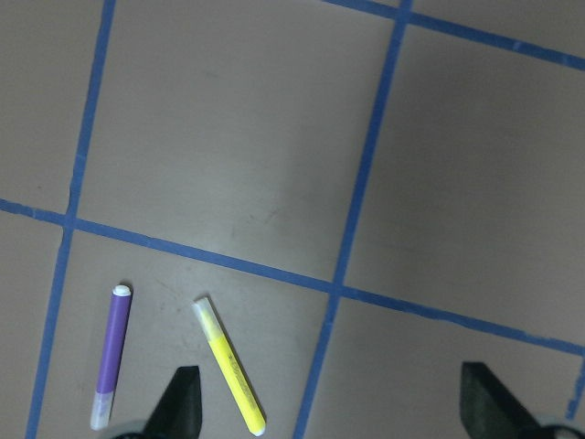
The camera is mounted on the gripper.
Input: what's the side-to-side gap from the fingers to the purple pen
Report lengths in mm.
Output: left 167 millimetres
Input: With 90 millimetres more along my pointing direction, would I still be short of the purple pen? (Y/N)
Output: Y
